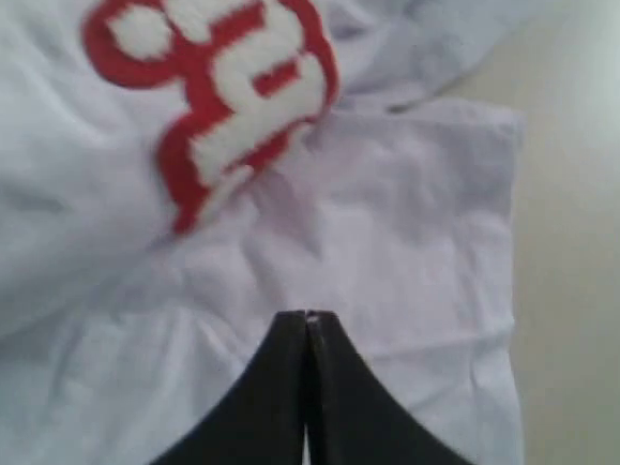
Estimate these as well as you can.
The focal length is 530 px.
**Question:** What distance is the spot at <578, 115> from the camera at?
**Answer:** It's roughly 304 mm from the lens.

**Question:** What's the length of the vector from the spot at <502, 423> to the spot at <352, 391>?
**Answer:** The distance is about 197 mm.

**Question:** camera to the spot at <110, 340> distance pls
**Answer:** The camera is 232 mm from the spot at <110, 340>.

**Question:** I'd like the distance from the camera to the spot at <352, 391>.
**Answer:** The depth is 84 mm.

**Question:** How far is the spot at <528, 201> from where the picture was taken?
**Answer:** The depth is 284 mm.

